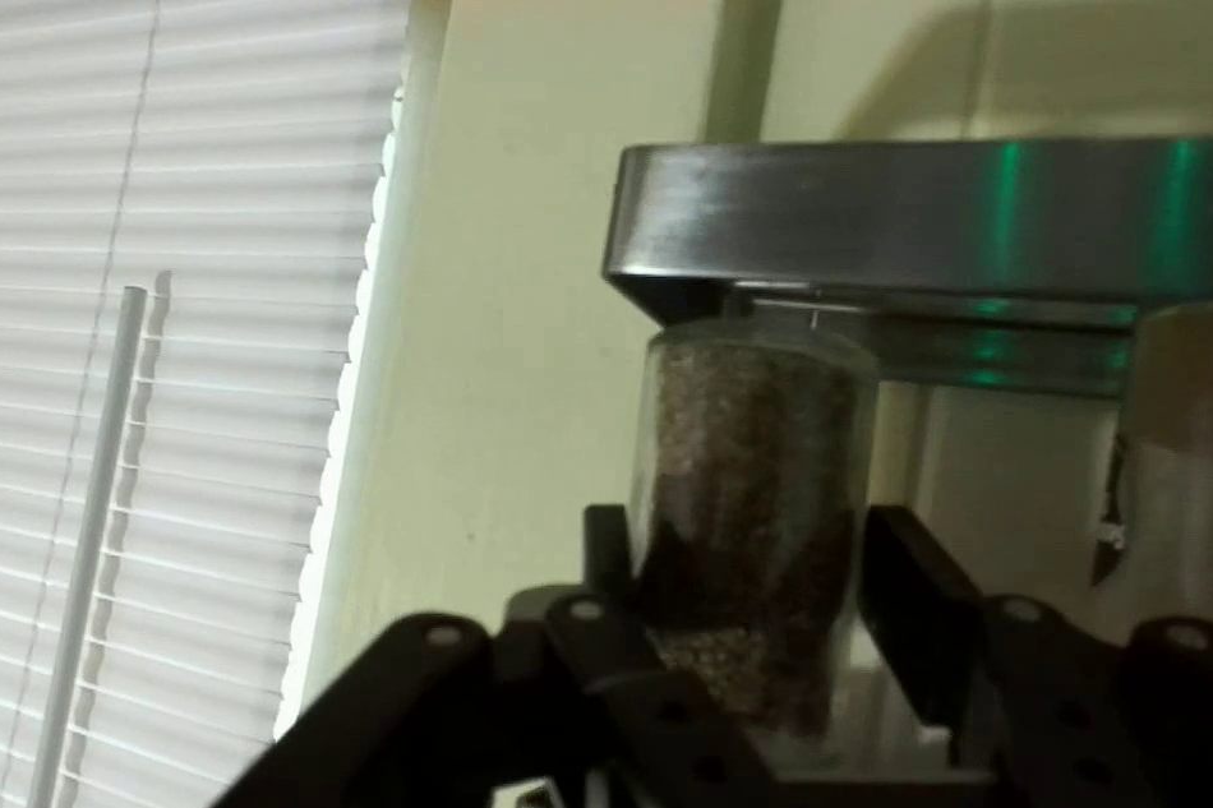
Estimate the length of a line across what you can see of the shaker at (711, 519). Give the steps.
True size ~ 3.8 cm
Endpoints: (627, 508), (856, 538)
Apparent size = sqrt((856 - 627)**2 + (538 - 508)**2) = 231 px
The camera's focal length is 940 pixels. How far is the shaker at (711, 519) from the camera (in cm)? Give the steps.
Depth = focal length * true size / apparent size = 940 * 3.8 / 231 = 15.5 cm
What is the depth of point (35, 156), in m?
0.513
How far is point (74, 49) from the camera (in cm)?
50.8
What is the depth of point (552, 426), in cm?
25.1
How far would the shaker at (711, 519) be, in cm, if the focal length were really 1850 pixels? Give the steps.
Depth = focal length * true size / apparent size = 1850 * 3.8 / 231 = 30.4 cm
